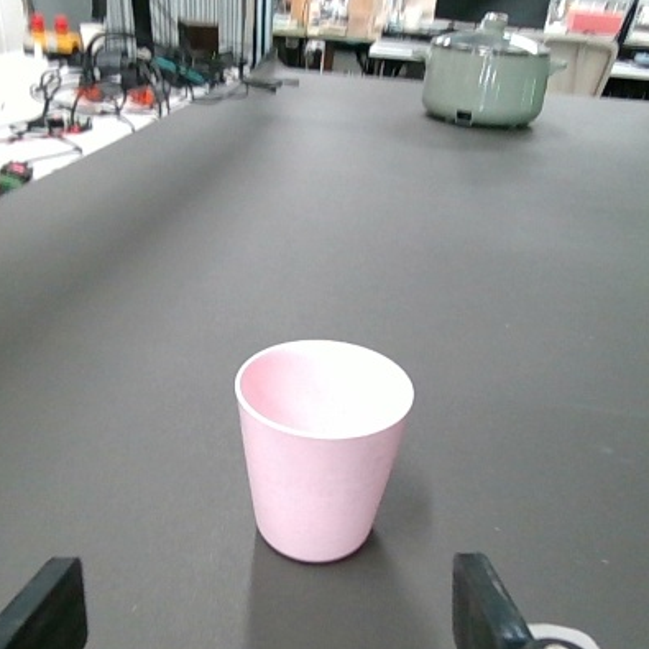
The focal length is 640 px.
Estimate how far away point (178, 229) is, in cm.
65.2
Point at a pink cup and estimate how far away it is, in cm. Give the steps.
Pixel: (324, 405)
Edges: (275, 549), (339, 342)
Size in pixels = sqrt((339 - 275)**2 + (549 - 342)**2) = 217 px
Real size ~ 10.1 cm
Distance from the camera = focal length * real size / size in pixels = 640 * 10.1 / 217 = 29.8 cm
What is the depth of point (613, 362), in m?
0.47
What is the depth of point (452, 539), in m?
0.31
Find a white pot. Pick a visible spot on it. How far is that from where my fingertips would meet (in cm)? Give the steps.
Where the fingertips would meet: pixel (272, 599), depth ~ 16.4 cm
White pot: pixel (488, 73), depth ~ 118.9 cm
Forward = object depth - fingertip depth = 118.9 - 16.4 = 102.5 cm
Right of the fingertips ~ 34.1 cm
Down from the fingertips ~ -59.8 cm
Total distance = sqrt(forward**2 + right**2 + down**2) = sqrt(102.5**2 + 34.1**2 + (-59.8)**2) = 123.5 cm
